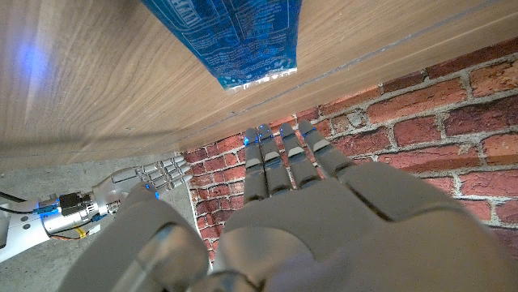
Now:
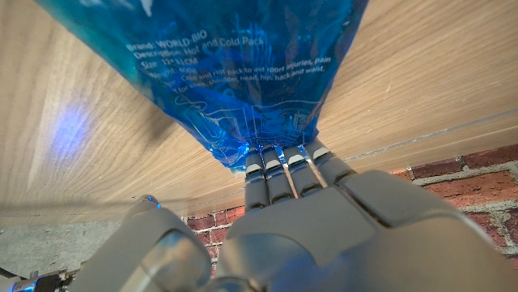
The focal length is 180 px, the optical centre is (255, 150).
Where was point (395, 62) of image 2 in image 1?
out of view
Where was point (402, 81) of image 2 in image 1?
out of view
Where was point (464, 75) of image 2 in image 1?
out of view
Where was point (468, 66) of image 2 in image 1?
out of view
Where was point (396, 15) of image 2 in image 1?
out of view
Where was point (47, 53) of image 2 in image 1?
out of view
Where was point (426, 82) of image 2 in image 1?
out of view
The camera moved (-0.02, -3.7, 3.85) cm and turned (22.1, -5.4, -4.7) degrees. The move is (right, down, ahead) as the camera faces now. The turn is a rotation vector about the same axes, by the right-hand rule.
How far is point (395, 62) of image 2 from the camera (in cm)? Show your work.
In image 1: out of view, so can't triangulate
Estimated depth ≈ 9.6 cm
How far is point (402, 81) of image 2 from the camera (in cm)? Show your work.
In image 1: out of view, so can't triangulate
Estimated depth ≈ 10.9 cm
